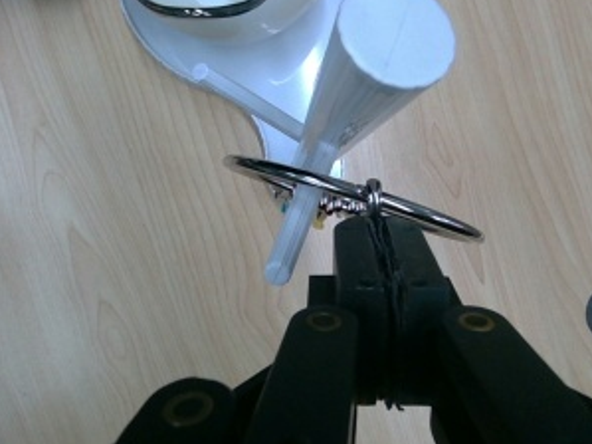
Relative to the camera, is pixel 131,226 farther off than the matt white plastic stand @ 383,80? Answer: Yep.
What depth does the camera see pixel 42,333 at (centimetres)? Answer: 32.1
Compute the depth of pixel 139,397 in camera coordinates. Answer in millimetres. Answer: 324
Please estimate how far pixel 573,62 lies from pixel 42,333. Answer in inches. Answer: 17.9
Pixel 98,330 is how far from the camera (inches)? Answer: 12.7
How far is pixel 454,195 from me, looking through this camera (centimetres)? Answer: 32.9
